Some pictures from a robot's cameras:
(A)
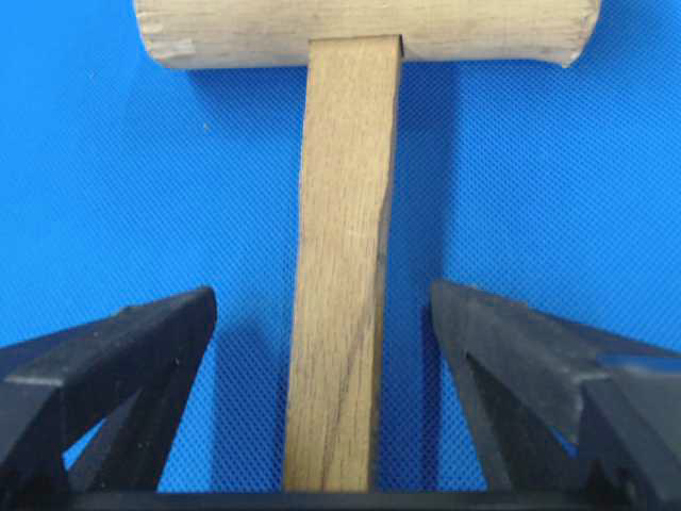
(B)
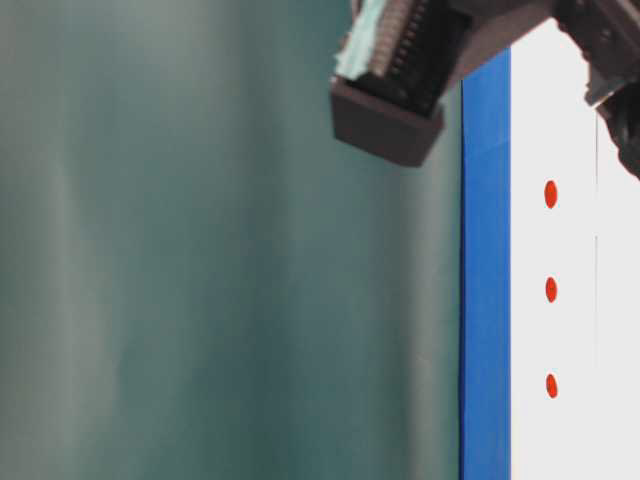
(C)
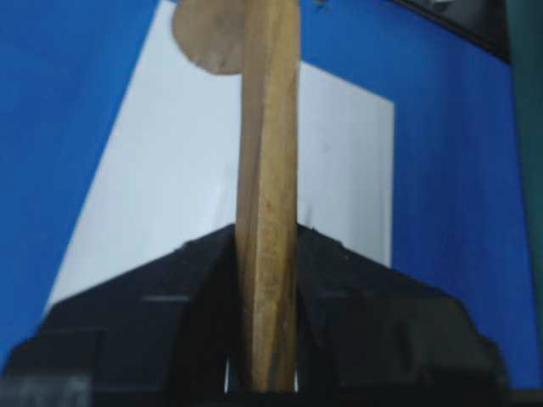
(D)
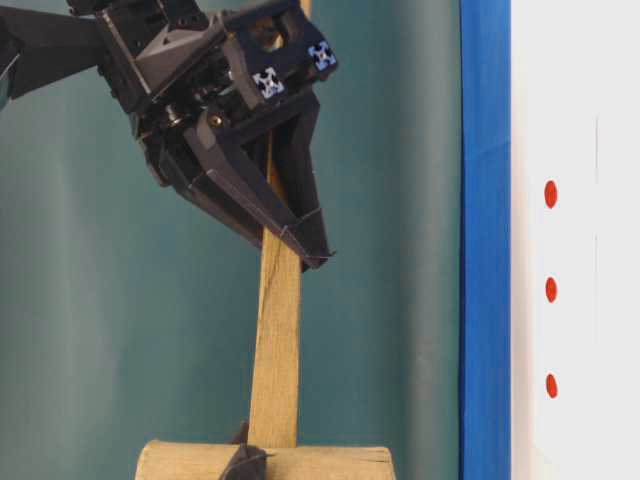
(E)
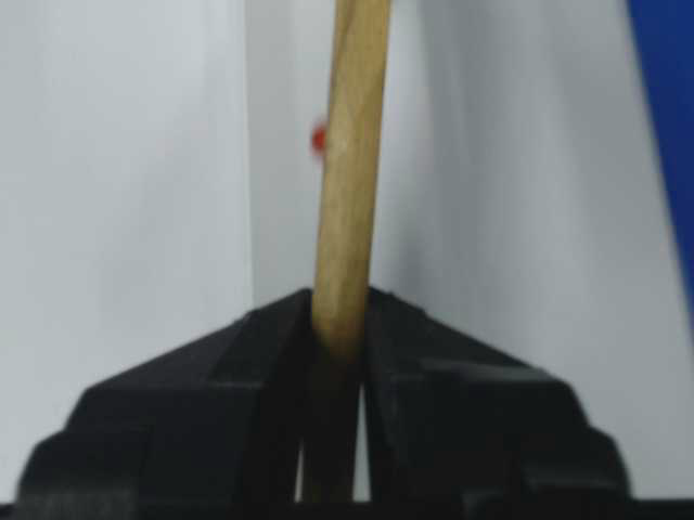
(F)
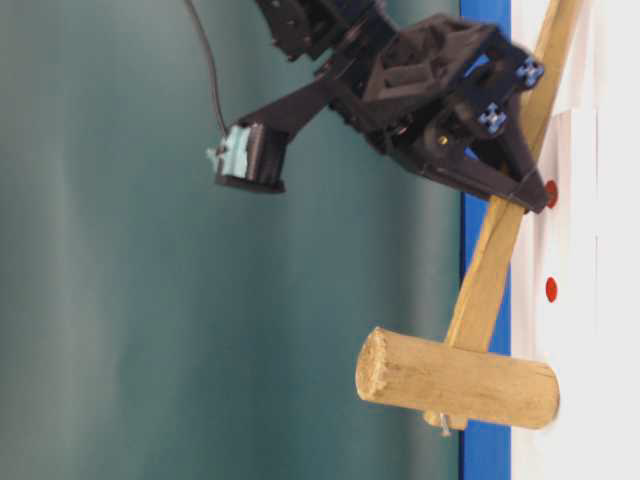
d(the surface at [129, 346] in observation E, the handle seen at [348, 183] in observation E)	0.102 m
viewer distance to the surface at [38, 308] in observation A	0.165 m
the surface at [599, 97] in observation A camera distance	0.167 m
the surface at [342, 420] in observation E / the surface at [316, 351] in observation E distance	0.014 m
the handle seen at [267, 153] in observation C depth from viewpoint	0.137 m
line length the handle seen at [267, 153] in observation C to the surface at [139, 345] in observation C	0.078 m
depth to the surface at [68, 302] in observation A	0.164 m
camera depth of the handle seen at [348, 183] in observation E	0.131 m
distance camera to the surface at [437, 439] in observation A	0.139 m
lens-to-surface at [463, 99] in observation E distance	0.236 m
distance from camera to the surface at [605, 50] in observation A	0.171 m
